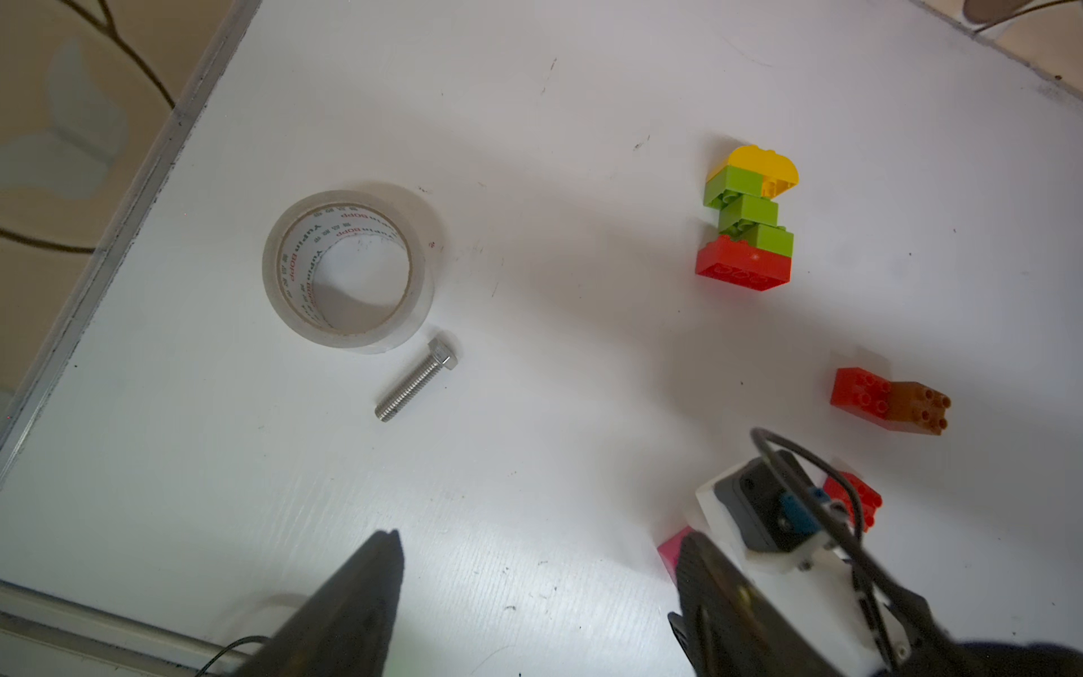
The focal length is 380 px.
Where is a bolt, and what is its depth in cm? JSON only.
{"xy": [441, 358], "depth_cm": 26.2}
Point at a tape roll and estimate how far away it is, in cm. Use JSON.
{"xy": [340, 294], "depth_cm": 27.6}
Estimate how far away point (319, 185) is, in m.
0.283
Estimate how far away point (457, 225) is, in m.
0.296
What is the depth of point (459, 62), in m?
0.312
